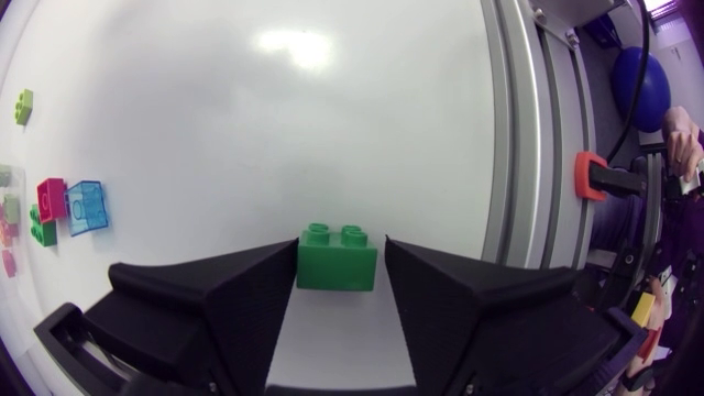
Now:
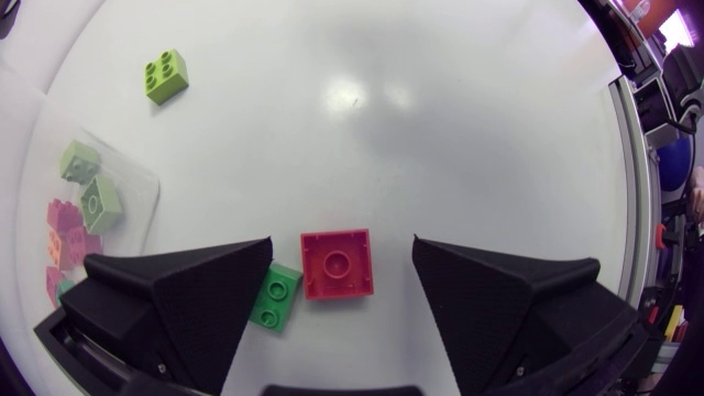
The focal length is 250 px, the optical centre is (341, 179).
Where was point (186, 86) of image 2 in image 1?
[32, 109]
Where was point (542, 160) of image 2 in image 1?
[194, 72]
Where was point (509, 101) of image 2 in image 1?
[171, 25]
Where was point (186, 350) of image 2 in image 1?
on the gripper
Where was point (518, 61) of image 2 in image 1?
out of view
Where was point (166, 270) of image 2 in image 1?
on the gripper
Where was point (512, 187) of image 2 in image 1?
[143, 119]
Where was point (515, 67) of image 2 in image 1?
out of view
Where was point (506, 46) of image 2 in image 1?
out of view
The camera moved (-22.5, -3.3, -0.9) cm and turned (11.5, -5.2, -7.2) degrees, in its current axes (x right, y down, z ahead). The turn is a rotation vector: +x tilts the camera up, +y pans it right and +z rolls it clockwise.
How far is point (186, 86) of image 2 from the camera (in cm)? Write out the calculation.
Same point in image 1: (32, 109)
Lens distortion: too large to triangulate
Depth ≈ 15.4 cm
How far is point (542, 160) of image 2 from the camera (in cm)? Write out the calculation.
Same point in image 1: (194, 72)
Lens distortion: too large to triangulate
Depth ≈ 14.7 cm
